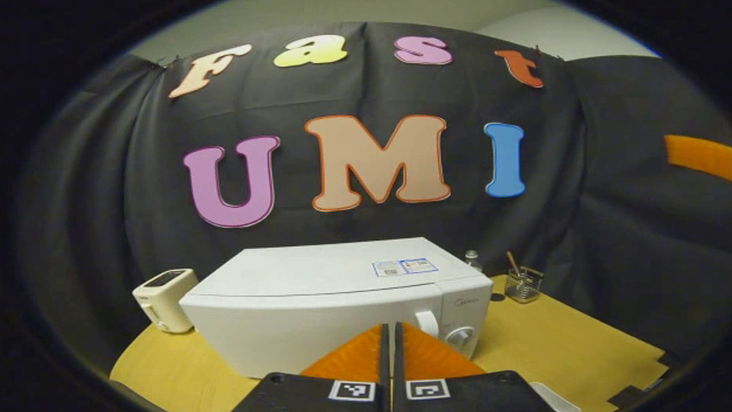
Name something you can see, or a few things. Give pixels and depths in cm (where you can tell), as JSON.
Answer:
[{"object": "white microwave", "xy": [326, 300]}, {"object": "knob", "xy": [460, 337], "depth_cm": 26.7}, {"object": "small white appliance", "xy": [162, 300]}, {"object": "white food tray", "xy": [557, 401]}, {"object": "yellow table", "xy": [575, 343], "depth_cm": 30.7}]

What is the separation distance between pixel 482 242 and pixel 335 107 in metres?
0.591

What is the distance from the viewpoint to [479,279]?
0.268m

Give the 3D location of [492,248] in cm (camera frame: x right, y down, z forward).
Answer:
(38.1, 14.0, 67.0)

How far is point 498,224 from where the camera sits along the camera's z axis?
0.666 meters

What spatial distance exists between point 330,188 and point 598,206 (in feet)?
2.859

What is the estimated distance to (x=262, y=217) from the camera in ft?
1.970

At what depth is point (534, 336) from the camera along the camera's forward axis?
0.379 metres

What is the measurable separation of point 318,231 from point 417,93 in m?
0.485

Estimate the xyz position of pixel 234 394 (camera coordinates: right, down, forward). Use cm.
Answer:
(-24.8, 35.8, 26.5)

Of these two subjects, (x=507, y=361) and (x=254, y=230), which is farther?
(x=254, y=230)

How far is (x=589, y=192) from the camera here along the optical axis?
2.031ft

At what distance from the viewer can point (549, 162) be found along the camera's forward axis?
24.95 inches

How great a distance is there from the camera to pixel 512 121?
0.615m

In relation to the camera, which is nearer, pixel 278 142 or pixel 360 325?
pixel 360 325

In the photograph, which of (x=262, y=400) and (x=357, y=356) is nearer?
(x=262, y=400)

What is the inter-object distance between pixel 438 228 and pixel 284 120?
20.28 inches

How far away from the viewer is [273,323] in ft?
0.788
